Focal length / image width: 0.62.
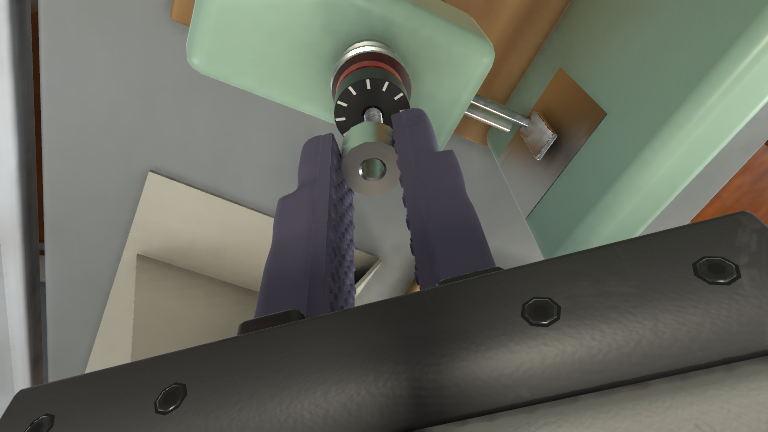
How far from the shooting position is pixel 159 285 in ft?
1.24

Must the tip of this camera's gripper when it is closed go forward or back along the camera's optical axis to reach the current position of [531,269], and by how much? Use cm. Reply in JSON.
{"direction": "back", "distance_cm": 8.7}

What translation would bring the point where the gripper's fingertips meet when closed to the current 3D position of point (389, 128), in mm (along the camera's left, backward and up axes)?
(-6, 4, 6)

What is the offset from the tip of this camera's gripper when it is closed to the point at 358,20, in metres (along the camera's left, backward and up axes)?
(0.006, -0.038, 0.056)

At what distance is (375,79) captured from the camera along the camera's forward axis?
0.16 meters

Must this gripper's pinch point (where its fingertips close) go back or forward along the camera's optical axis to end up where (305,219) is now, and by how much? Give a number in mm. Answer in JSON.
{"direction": "back", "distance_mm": 39}

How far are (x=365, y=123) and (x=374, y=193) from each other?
0.070 ft

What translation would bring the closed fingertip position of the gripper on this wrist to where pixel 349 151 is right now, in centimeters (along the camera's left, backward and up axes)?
(0.6, 1.3, -0.2)

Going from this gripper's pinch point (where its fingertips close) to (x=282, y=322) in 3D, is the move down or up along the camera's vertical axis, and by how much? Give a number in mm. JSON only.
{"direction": "down", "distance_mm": 39}

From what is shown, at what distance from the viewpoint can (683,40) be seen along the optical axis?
7.47 inches

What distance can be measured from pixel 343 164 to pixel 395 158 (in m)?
0.01

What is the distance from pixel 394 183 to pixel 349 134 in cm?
2.0

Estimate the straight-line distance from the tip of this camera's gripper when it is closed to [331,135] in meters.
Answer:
0.01

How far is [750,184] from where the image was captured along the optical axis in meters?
1.32

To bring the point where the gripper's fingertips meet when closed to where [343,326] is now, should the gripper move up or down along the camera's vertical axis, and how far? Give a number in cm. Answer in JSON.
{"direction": "down", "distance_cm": 3.6}

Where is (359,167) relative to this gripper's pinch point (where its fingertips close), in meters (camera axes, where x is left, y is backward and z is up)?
(0.003, 0.010, -0.007)

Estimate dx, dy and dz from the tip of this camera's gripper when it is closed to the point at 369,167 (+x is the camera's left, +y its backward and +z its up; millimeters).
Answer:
(0, 2, -6)

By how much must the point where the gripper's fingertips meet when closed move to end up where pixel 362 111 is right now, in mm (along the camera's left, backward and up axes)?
(3, -17, 16)

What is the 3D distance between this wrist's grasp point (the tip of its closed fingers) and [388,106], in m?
0.03

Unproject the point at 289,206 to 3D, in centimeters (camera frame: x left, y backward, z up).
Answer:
(2.3, -11.8, 0.2)
